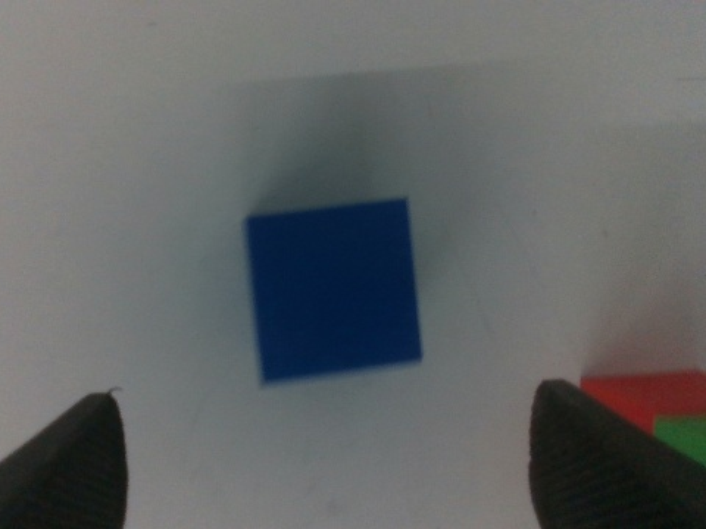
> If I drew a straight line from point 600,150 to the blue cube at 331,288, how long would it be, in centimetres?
12.6
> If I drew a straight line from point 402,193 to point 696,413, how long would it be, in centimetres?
12.0
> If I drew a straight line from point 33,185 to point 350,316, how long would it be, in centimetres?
12.3
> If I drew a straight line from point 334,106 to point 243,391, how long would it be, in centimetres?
11.0
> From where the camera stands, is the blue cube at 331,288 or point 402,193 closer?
blue cube at 331,288
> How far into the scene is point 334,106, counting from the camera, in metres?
0.243
